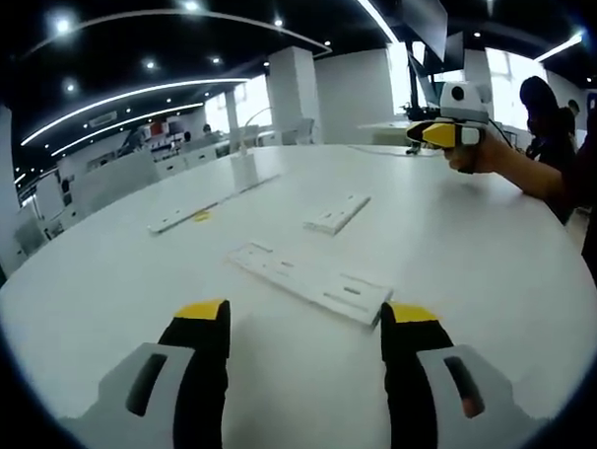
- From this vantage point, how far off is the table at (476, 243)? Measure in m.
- about 0.166 m
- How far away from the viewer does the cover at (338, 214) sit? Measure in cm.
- about 26.8 cm
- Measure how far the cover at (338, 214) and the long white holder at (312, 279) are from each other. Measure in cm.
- about 11.7 cm
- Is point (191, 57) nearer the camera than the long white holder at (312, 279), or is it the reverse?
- the long white holder at (312, 279)
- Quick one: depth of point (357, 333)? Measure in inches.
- about 4.8 in
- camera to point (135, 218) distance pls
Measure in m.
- about 0.431 m
